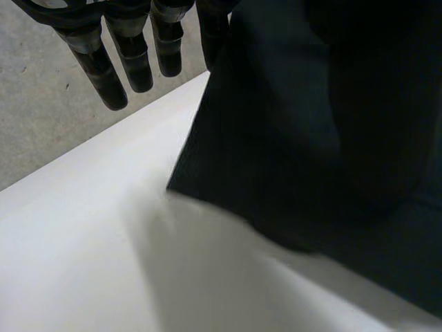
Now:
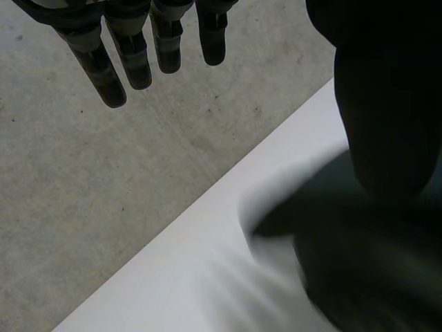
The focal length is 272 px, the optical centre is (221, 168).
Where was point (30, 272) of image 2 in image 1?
out of view
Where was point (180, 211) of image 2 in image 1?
[139, 106]
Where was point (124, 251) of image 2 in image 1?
[64, 138]
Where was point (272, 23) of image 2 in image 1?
out of view
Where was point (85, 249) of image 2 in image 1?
[11, 124]
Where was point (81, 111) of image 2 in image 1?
out of view
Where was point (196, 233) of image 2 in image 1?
[157, 122]
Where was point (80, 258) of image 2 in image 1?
[3, 134]
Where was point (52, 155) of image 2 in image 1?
out of view
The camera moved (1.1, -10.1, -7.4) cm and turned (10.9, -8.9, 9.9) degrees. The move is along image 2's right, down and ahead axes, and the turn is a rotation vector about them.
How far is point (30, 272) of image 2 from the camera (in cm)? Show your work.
In image 1: out of view, so can't triangulate
Depth ≈ 55.0 cm
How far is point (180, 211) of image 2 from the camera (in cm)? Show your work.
In image 1: (139, 106)
Lens distortion: small
With the camera's turn undone = (139, 106) rotated by (-10.9, 8.9, -9.9) degrees = (180, 170)
Shift in y = 170 − 211 = -41 px
Pixels from centre = 170 − 168 = 2 px
Depth = (focal length × move down − pixels from centre × move ahead) / shift = (272 × (-10.1) − 2 × (-7.4)) / (-41) = (-2747.2 − (-14.8)) / (-41) = -2732.4 / (-41) = 66.6 cm
